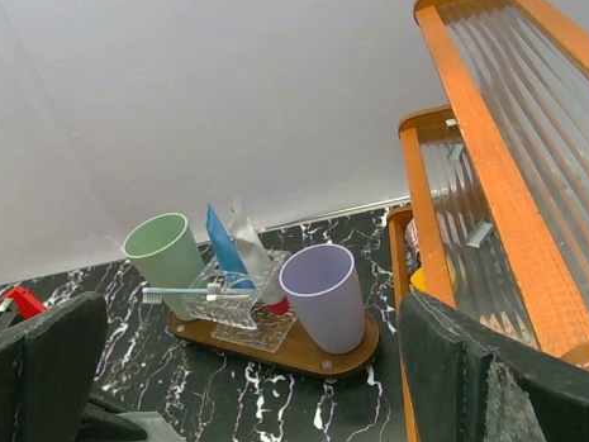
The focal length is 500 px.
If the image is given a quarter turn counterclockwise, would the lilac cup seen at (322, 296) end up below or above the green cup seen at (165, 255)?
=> Above
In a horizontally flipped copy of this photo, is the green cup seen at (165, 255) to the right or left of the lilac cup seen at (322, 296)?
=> Right
